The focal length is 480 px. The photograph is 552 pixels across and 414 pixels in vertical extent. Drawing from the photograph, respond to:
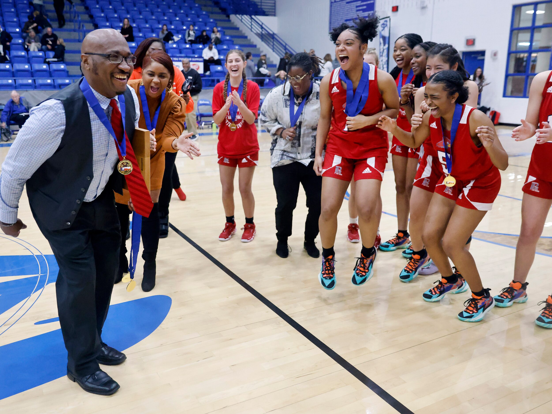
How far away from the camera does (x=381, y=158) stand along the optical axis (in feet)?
11.0

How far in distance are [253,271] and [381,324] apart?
4.06 ft

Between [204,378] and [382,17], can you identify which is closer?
[204,378]

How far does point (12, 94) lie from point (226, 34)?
1140cm

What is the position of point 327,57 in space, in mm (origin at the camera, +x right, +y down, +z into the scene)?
(1601, -4634, 14751)

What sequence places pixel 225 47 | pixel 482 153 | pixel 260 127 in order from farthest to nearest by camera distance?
1. pixel 225 47
2. pixel 260 127
3. pixel 482 153

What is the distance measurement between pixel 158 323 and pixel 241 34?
787 inches

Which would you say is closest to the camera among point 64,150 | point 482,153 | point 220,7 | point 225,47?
point 64,150

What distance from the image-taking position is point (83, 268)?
7.26ft

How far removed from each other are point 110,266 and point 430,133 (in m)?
2.15

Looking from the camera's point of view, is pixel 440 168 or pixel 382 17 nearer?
pixel 440 168

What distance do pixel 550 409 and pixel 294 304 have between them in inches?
63.8

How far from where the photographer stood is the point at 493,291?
3.51 m

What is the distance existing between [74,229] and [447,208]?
2243mm

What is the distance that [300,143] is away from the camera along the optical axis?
3.98 meters

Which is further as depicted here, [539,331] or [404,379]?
[539,331]

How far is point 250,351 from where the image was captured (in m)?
2.72

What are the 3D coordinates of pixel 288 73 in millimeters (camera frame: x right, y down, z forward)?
(103, -1063, 3796)

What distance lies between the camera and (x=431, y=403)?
226 centimetres

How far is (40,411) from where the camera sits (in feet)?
7.25

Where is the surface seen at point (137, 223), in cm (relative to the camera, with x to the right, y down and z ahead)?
(-76, 9, 264)

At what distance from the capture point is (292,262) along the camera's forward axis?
13.6ft

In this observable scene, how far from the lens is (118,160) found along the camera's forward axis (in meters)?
2.30
